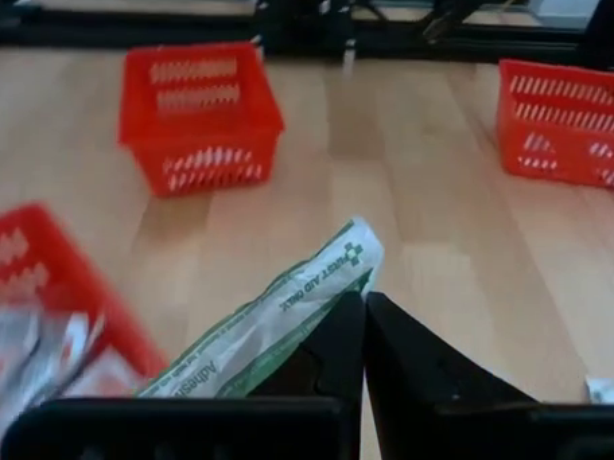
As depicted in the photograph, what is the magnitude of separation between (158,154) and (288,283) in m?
0.234

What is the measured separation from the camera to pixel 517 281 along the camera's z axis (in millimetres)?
295

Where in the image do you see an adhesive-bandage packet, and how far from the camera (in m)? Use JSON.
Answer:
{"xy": [282, 320], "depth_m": 0.111}

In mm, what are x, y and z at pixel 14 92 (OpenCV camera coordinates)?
(-296, -139, 451)

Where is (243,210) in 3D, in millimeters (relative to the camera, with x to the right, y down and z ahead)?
(-49, -15, 339)

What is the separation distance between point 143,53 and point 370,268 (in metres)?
0.355

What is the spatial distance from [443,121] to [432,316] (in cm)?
23.9

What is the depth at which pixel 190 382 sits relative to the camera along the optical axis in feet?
0.356

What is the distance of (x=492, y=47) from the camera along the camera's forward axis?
1.733 feet

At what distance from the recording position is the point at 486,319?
0.273m

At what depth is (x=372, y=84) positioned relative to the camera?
0.487m

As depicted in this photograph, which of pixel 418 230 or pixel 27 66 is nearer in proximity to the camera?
pixel 418 230

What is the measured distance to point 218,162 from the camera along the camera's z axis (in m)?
0.331

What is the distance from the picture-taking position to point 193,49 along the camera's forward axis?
397mm

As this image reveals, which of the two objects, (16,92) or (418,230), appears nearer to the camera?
(418,230)

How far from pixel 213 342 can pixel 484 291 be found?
0.230 m

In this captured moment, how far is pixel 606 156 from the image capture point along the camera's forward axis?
1.131ft

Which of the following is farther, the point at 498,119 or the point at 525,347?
the point at 498,119
